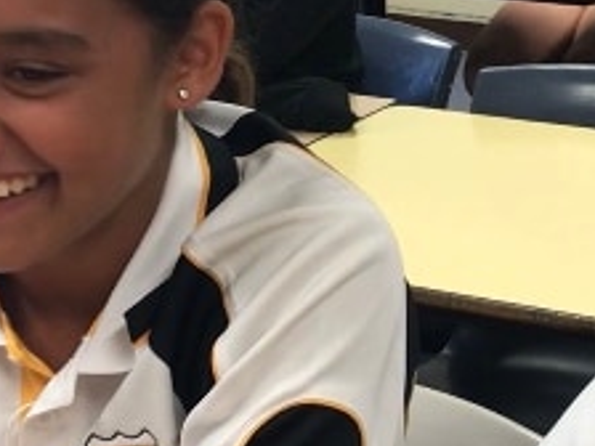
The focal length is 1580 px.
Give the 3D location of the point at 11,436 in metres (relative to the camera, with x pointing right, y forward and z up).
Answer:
(-0.21, 1.21, -0.16)

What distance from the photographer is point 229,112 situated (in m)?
1.33

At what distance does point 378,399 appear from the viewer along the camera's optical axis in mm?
1121

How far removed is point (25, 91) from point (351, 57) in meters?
1.53

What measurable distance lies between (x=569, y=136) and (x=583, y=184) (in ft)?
0.66

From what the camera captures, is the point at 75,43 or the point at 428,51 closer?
the point at 75,43

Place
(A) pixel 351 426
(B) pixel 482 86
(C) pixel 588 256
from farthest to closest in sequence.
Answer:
1. (B) pixel 482 86
2. (C) pixel 588 256
3. (A) pixel 351 426

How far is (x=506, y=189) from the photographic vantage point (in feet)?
6.89

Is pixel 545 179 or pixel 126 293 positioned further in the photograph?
pixel 545 179

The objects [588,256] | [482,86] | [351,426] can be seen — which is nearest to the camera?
[351,426]

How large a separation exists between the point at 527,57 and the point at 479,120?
1.87 metres

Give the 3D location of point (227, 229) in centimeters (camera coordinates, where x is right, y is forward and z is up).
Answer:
(-5, 119, -1)

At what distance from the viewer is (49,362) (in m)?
1.22

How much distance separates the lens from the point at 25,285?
1.24 meters

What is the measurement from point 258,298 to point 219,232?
7cm

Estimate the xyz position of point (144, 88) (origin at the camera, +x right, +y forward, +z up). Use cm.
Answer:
(-11, 117, 10)

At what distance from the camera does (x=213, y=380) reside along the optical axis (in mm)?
1141

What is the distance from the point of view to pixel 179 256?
3.88 ft

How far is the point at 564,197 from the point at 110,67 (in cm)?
103

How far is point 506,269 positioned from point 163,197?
728mm

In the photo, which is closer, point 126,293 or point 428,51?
point 126,293

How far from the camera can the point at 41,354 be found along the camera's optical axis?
4.00 feet

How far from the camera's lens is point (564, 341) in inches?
84.6
